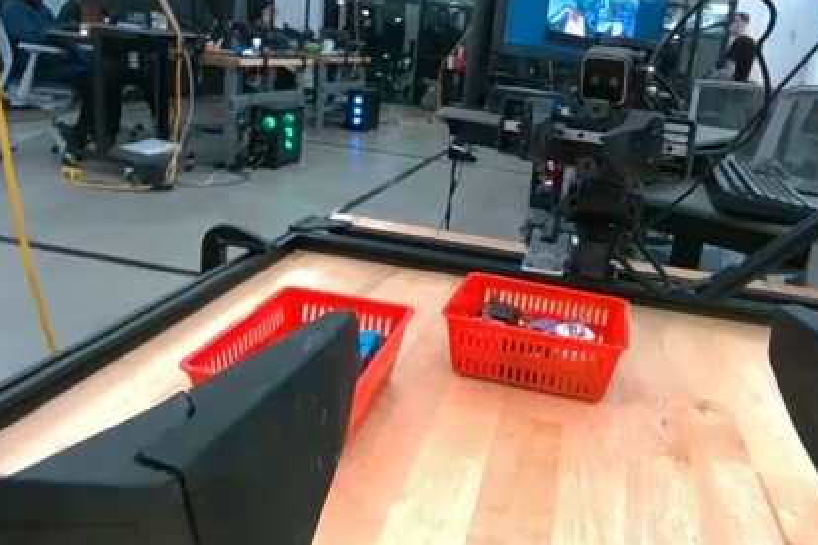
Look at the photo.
1. Could you estimate how far the red basket at <526, 358> is from the fingertips of the gripper? Roughly is fine. Tell me briefly.
The red basket at <526, 358> is 17 in away.
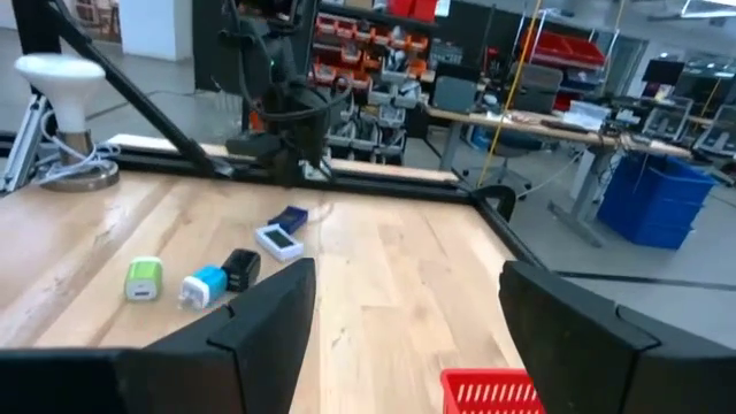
2. Could you estimate how far the red basket at <481, 390> is from the fingertips of the gripper? Roughly is fine. Tell me briefly.
The red basket at <481, 390> is 9 in away.
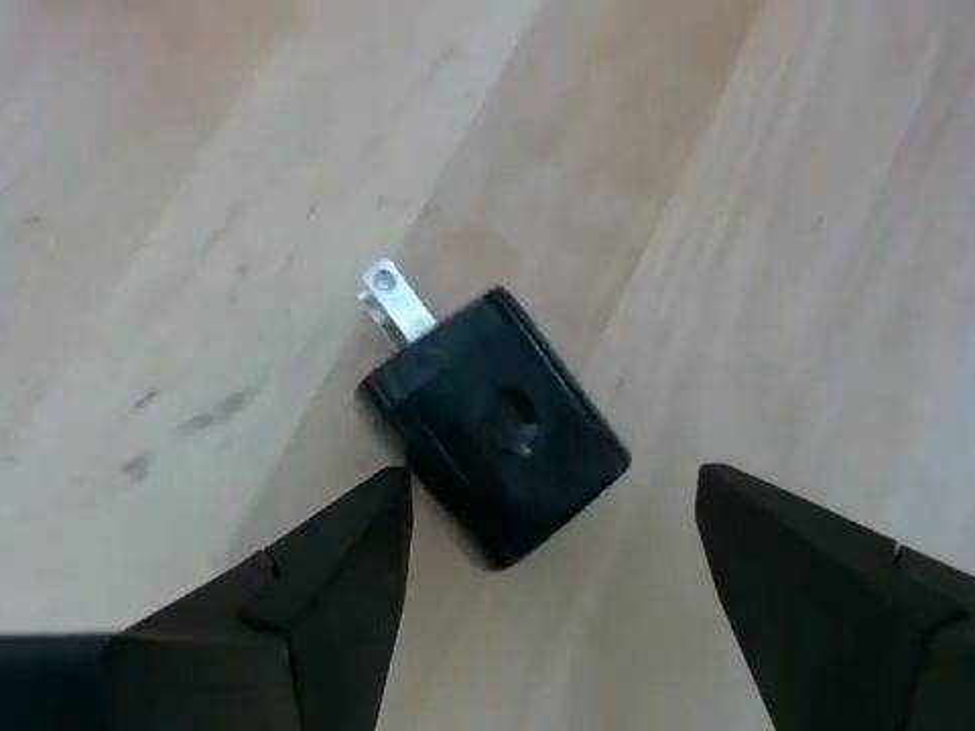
3. Could you estimate how far the metal prong is from the fingertips of the gripper? Roughly is fine. Tell me briefly.
The metal prong is 2 in away.
